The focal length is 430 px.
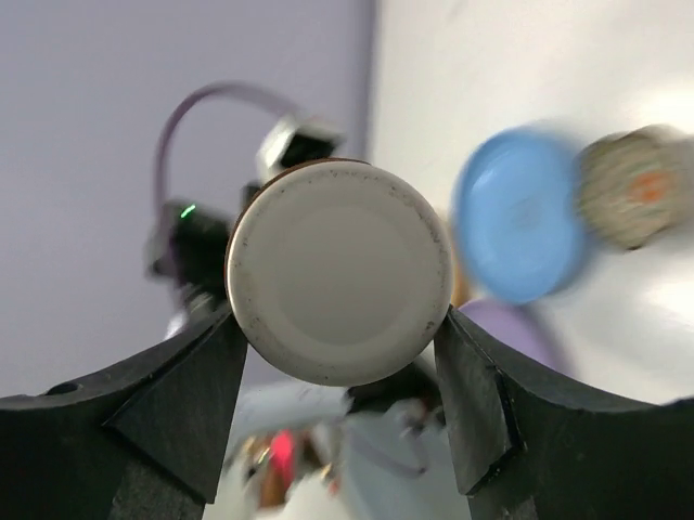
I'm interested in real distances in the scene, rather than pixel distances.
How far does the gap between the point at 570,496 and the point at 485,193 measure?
1.720 feet

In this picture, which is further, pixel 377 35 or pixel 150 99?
pixel 377 35

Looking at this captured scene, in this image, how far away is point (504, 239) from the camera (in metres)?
0.53

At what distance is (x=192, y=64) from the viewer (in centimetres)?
72.8

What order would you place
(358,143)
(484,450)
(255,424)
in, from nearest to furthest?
(484,450)
(255,424)
(358,143)

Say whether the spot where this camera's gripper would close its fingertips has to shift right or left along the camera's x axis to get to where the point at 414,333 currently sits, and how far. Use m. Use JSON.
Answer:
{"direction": "right", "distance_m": 0.023}

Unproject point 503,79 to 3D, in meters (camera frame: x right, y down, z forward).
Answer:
(0.181, -0.219, 0.519)

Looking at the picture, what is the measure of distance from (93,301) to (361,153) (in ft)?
1.94

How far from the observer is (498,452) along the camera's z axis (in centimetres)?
7.9

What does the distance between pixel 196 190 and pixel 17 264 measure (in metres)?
0.32

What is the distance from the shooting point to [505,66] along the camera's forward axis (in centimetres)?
51.5

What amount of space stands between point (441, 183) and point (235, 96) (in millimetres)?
410

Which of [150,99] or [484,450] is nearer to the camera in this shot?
[484,450]

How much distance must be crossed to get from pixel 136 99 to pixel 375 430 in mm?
802

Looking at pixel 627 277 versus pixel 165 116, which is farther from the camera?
pixel 165 116

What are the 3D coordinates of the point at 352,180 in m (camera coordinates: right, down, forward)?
(-0.001, -0.022, 0.120)

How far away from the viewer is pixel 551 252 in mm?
465

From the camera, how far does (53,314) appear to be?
2.485 feet

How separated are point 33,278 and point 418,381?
685mm

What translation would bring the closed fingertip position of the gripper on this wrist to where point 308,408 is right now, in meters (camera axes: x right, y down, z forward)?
(-0.064, 0.205, 0.479)

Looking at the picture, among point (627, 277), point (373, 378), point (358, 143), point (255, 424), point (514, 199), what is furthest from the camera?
point (358, 143)

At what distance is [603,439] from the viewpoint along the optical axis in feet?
0.16

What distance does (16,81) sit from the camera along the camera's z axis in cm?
64.3

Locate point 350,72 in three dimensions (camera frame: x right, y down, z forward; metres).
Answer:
(-0.010, -0.367, 0.837)

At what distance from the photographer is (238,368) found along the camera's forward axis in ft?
0.44

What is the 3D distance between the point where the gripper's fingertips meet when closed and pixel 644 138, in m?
0.33

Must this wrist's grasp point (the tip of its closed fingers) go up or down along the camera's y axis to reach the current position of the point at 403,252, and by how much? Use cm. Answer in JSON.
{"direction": "up", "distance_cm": 2.0}
